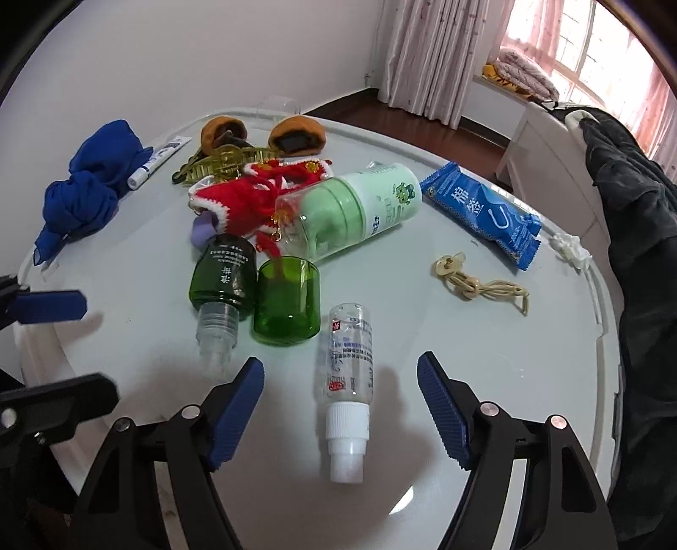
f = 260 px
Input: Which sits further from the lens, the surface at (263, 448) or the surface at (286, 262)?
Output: the surface at (286, 262)
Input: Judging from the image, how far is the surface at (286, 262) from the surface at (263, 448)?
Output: about 10.0 centimetres
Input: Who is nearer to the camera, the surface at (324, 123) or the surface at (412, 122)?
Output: the surface at (324, 123)
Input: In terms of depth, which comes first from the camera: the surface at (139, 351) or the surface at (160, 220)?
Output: the surface at (139, 351)
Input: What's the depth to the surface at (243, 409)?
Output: about 8.9 centimetres
